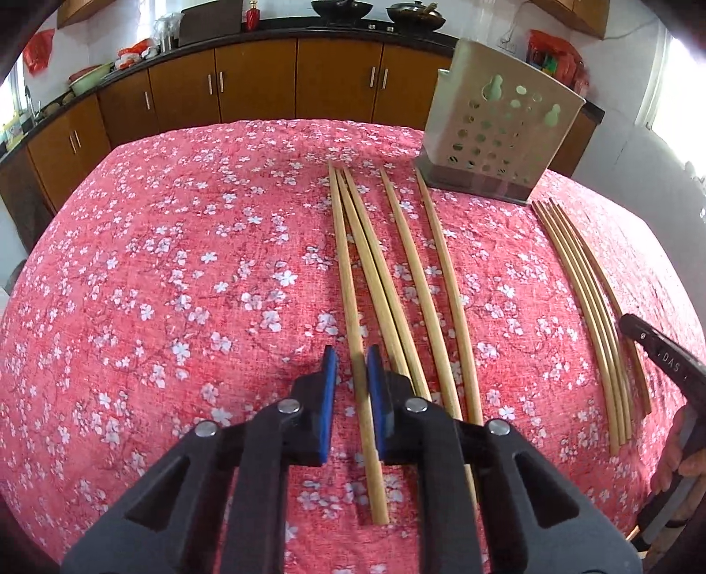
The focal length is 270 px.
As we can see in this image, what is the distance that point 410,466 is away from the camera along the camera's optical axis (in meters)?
0.10

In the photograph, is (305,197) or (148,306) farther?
(305,197)

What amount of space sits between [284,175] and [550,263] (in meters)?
0.25

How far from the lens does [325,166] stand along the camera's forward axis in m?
0.23

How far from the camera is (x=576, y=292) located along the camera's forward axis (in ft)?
0.58

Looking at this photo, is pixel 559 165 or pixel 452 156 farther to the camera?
pixel 559 165

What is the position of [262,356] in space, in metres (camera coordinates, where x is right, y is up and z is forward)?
(-0.044, -0.033, 0.126)

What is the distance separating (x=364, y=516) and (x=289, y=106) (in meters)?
1.40

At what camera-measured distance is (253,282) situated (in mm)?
150

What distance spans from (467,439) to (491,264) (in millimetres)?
147

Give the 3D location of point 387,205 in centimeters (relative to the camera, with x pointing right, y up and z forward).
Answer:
(2.8, 6.6, 20.7)

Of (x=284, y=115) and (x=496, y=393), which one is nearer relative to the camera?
(x=496, y=393)

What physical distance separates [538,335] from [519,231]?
111 millimetres

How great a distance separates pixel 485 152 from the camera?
0.651 feet

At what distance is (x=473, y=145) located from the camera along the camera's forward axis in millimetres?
195

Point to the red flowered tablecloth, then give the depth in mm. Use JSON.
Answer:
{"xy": [155, 287], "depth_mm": 139}

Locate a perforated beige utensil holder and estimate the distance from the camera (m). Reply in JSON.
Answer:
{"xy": [494, 128], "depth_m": 0.176}

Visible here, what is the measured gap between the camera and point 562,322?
157 millimetres

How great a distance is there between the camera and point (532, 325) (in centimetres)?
15.2
